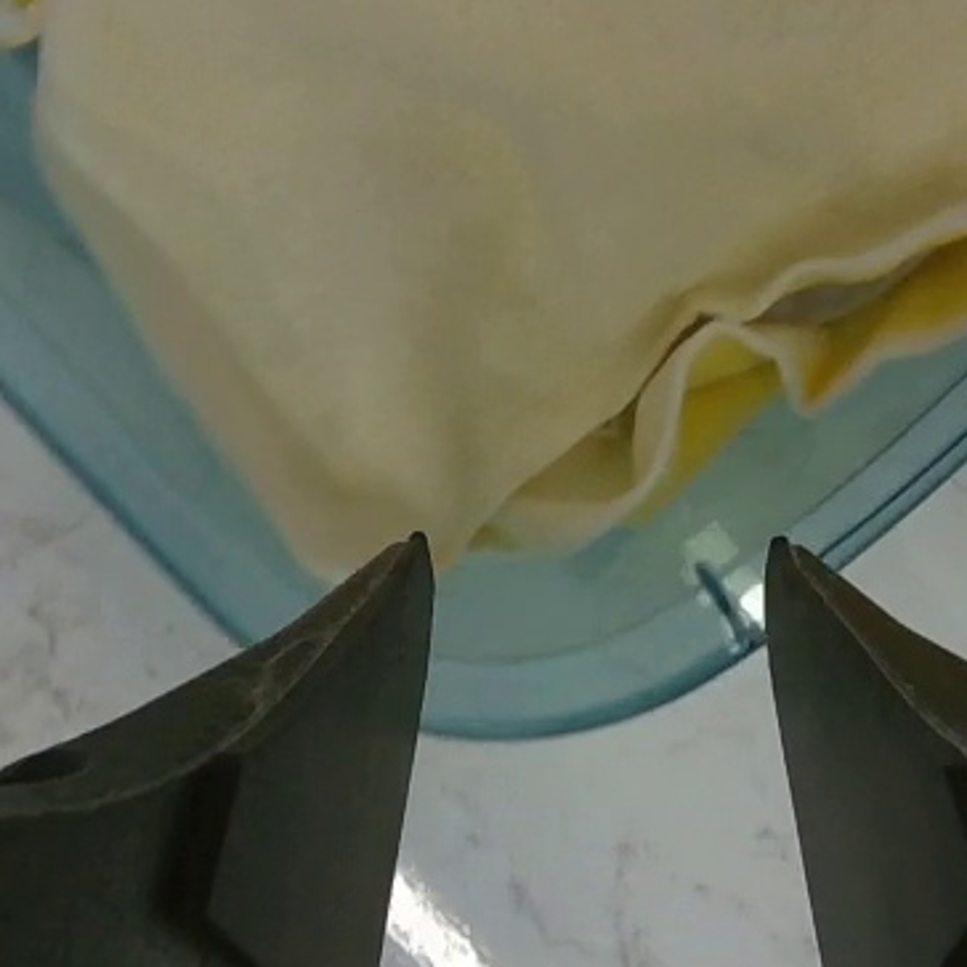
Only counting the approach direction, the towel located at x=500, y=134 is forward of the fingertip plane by 11.0 cm.
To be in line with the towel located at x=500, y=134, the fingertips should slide 2.0 cm left.
